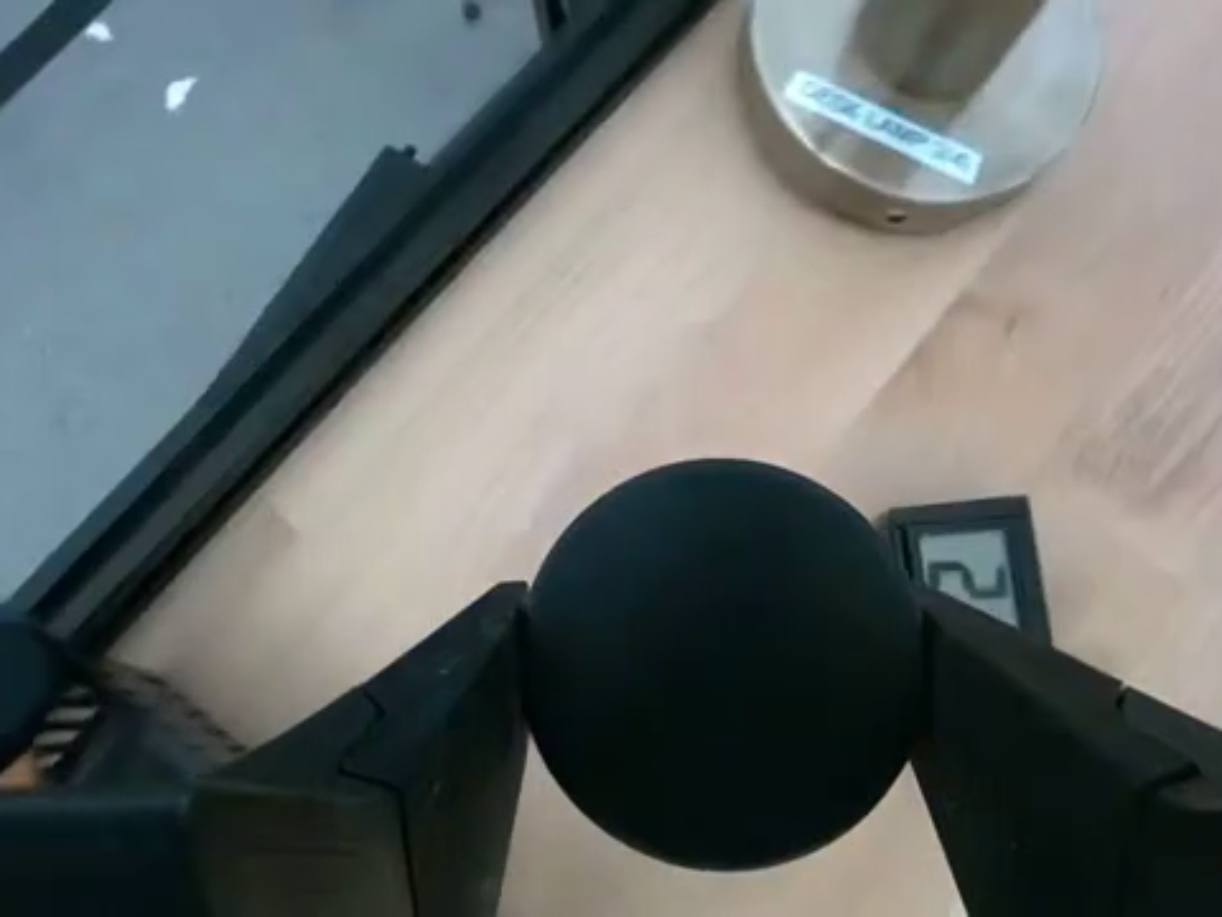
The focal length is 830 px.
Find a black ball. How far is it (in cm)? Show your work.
Position in the image: (721, 678)
Edge pixels: (721, 462), (721, 867)
Size in the image = 867 − 462 = 405 px
True size ≈ 4.2 cm
Depth = focal length × true size / size in the image = 830 × 4.2 / 405 = 8.6 cm
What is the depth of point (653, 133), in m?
0.24
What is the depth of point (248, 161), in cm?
116.4
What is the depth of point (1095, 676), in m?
0.08
